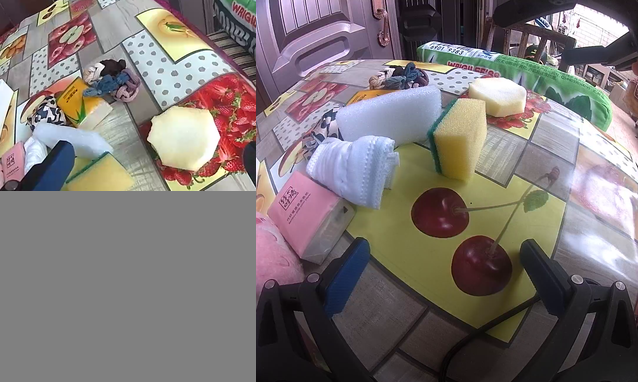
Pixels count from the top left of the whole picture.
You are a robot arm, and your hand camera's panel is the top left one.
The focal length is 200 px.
### gripper aperture needed for the pale hexagonal sponge located at x=184, y=137, in centimeters? Answer in a sentence.
The pale hexagonal sponge located at x=184, y=137 is roughly 6.9 centimeters across.

### In this image, which is closer: the pale hexagonal sponge located at x=184, y=137 or the yellow tissue pack located at x=82, y=101? Answer in a sentence.
From the camera's viewpoint, the closer of the pale hexagonal sponge located at x=184, y=137 and the yellow tissue pack located at x=82, y=101 is the pale hexagonal sponge.

